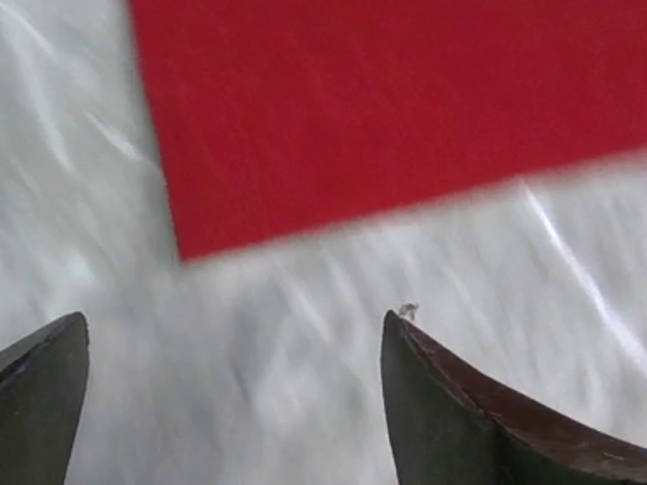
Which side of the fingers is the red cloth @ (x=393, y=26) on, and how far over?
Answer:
Right 4.2 cm
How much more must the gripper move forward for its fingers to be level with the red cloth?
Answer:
About 7.9 cm
